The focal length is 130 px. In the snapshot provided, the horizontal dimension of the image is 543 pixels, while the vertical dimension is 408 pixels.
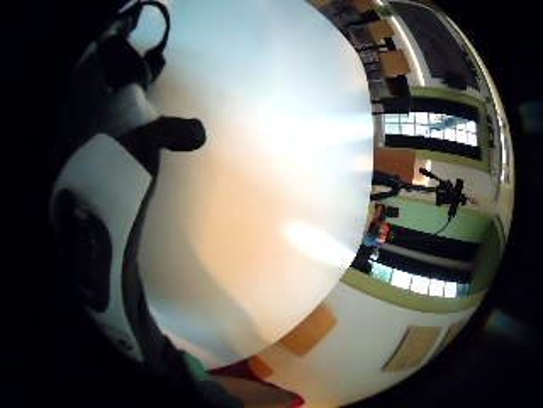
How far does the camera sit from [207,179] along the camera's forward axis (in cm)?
7.3

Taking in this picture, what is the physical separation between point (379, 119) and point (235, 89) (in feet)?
15.143

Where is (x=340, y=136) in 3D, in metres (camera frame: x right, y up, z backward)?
(0.094, 0.086, -0.164)

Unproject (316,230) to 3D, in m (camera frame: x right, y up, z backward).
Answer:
(0.055, -0.047, -0.167)

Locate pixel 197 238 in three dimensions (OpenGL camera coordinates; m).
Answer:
(-0.052, -0.029, -0.074)

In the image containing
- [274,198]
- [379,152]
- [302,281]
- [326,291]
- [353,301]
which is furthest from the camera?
[379,152]

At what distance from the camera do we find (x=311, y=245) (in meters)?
0.167

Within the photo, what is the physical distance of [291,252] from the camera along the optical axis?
139 millimetres

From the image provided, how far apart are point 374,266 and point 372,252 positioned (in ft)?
0.999

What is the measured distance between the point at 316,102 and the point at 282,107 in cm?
5.5

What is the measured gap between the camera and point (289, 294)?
164 mm

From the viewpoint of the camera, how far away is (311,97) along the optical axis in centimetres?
11.4

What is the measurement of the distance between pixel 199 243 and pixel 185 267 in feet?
0.074

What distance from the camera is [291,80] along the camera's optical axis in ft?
0.307

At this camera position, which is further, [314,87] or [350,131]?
[350,131]

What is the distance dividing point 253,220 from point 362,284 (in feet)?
4.361

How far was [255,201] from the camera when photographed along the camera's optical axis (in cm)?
9.8

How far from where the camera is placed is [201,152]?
6.7cm

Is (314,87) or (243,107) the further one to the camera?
(314,87)

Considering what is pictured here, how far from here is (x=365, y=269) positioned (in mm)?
2080

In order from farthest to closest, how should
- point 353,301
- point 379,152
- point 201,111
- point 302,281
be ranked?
point 379,152 → point 353,301 → point 302,281 → point 201,111

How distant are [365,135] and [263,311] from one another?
1.339ft
